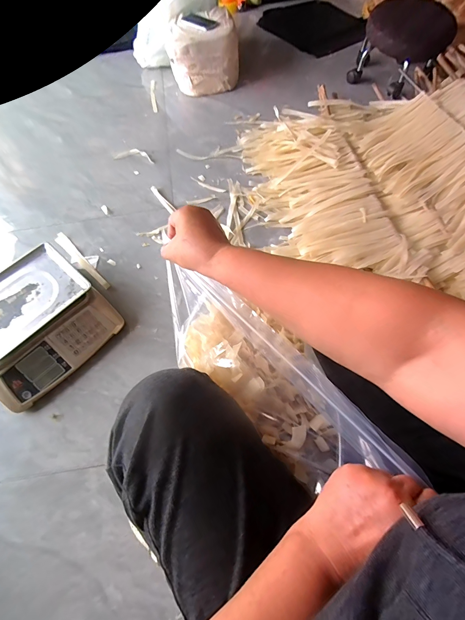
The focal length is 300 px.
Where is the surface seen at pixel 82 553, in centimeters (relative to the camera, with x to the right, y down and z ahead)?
(-31.4, 50.8, 62.6)

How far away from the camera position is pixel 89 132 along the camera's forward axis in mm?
1303

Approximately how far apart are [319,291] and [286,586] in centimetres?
23.6

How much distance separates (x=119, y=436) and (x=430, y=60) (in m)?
1.737

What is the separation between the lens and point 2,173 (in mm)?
1178

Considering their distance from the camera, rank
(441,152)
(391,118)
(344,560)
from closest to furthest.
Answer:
(344,560)
(441,152)
(391,118)

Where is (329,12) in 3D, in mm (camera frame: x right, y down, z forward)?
(577, -1779, 1791)

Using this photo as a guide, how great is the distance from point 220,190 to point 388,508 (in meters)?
1.058

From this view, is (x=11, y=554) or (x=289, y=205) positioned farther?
(x=289, y=205)

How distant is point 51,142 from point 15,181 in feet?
0.833

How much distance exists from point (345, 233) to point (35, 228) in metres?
1.049

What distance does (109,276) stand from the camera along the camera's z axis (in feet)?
3.112

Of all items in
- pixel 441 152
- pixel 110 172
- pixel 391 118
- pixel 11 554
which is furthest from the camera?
pixel 110 172

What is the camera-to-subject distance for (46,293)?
0.807 meters

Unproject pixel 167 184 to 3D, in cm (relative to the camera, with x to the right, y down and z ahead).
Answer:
(-24.7, -47.4, 113.0)

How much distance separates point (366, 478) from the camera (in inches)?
10.63

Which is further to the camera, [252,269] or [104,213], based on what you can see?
[104,213]

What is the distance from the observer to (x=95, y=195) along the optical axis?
1.122m

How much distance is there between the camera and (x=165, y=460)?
0.319m

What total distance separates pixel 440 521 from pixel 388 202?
0.960 m

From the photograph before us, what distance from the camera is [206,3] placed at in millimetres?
1306

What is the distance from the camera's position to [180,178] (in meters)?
1.143
